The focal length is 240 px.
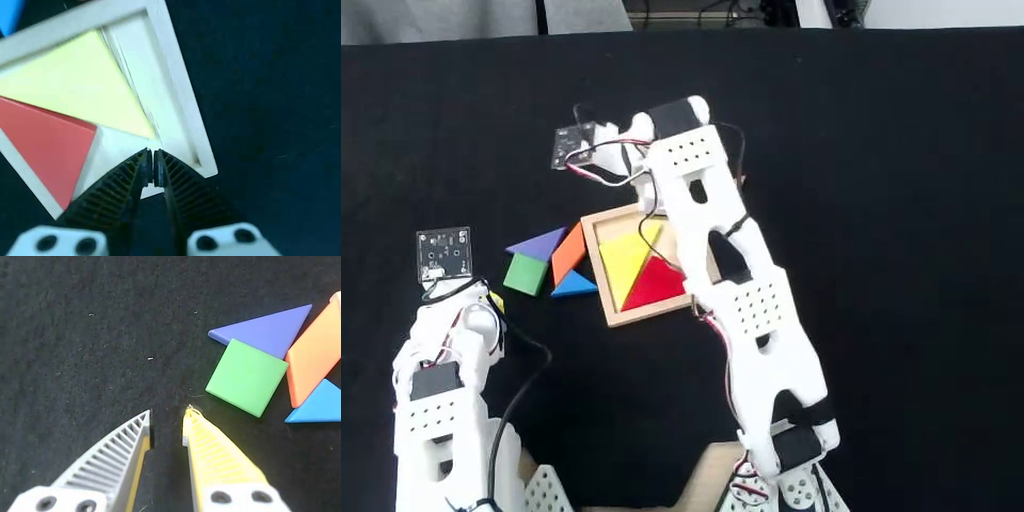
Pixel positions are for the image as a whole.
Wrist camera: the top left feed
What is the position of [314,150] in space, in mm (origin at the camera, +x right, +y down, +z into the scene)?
(116, 21, 191)

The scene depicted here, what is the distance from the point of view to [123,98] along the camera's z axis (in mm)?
150

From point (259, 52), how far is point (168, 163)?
0.300 feet

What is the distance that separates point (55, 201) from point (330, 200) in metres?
0.232

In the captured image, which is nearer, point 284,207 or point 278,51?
point 278,51

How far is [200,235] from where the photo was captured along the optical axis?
7.5 centimetres

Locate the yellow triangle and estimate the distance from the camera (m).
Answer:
(80, 80), 0.142 m

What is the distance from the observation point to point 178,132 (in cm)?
16.5

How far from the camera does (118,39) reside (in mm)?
135

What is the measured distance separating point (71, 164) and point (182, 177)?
0.090 metres

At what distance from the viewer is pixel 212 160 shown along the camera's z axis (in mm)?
177

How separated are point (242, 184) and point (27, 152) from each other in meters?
0.159

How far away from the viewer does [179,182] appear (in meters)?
0.103

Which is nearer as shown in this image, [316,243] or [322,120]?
[322,120]

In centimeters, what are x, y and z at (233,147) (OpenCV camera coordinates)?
(4.9, 1.8, 18.0)

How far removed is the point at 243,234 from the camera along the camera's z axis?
7.8cm

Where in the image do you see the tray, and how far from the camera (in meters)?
(181,106), 0.158 meters

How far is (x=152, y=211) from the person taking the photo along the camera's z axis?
0.194m

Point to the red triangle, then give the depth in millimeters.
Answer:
[47,144], 155 millimeters

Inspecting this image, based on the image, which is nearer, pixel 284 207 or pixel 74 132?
pixel 74 132
